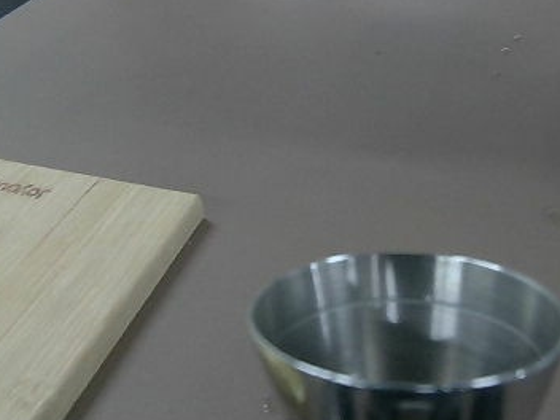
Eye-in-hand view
### Does the gap between the lens and pixel (554, 338) exceed 200 millimeters?
No

### Pixel (554, 392): more than 220 millimeters from the lens or not?
Yes

### For this image, determine the depth of pixel (414, 178).
Around 444 millimeters.

### Which is at a greater distance from the camera, pixel (447, 245) or pixel (213, 147)?
It would be pixel (213, 147).

### Work out which of pixel (271, 198) and pixel (517, 86) is closer to the camera.
Pixel (271, 198), I think.

### Pixel (554, 338) from pixel (447, 245), distance?
The distance is about 295 millimeters.

